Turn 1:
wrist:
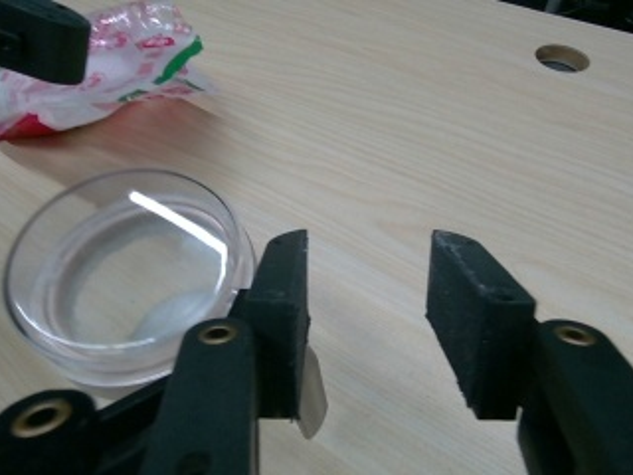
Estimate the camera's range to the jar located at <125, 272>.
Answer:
About 270 mm.
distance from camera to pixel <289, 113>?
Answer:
It's about 359 mm away.
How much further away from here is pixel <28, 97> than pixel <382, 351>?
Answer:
74 mm more distance.
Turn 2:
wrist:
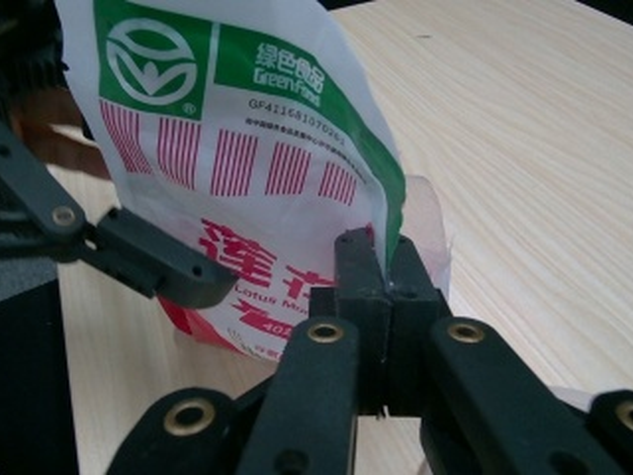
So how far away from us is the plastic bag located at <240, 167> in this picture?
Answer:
95 mm or so.
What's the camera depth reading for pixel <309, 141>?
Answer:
That's 90 mm.
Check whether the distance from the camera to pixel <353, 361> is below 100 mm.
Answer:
Yes.
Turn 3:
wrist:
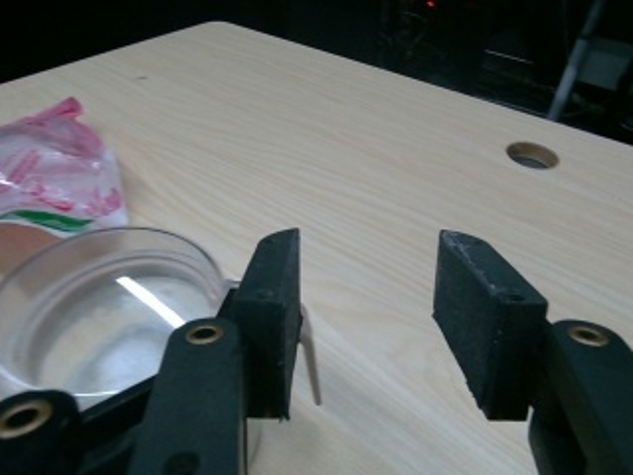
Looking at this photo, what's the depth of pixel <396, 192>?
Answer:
It's about 365 mm away.
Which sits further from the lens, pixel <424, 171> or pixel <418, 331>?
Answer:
It's pixel <424, 171>.
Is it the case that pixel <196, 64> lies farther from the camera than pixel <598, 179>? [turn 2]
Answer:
No.
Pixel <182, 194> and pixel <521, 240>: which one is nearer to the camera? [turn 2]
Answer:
Pixel <182, 194> is nearer.
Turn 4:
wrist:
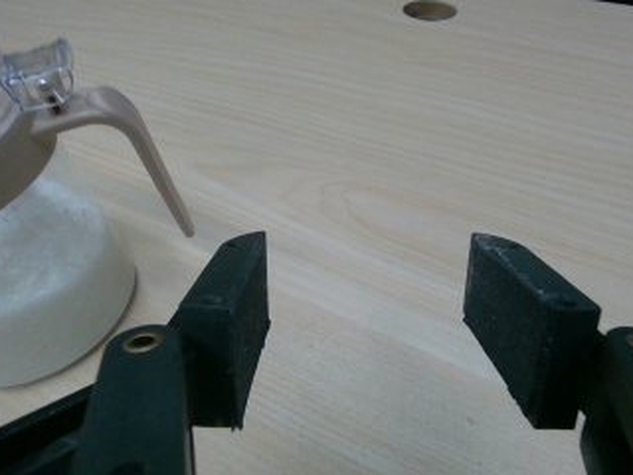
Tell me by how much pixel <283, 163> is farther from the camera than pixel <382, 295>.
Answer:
Pixel <283, 163> sits 64 mm further back.
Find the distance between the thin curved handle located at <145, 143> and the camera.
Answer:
Estimated at 149 mm.
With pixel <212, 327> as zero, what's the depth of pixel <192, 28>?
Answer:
313 mm, approximately.
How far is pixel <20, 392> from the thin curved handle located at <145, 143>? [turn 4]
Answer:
Roughly 109 mm in a straight line.
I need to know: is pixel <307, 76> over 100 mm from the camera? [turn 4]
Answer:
Yes.
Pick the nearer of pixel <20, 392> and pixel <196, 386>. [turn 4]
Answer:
Pixel <196, 386>.
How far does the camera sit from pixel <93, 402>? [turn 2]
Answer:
Pixel <93, 402> sits about 216 mm away.
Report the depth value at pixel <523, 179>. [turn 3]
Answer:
Roughly 380 mm from the viewpoint.
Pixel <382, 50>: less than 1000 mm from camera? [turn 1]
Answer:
Yes.
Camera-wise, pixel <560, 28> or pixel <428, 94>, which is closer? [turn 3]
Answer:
Pixel <428, 94> is nearer.
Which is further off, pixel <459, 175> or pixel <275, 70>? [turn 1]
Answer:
Pixel <275, 70>, I'd say.
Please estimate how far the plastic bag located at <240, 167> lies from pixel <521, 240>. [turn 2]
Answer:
approx 229 mm
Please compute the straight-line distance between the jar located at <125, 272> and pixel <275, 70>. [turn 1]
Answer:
roughly 234 mm
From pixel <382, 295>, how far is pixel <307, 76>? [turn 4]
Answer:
197 mm or so.
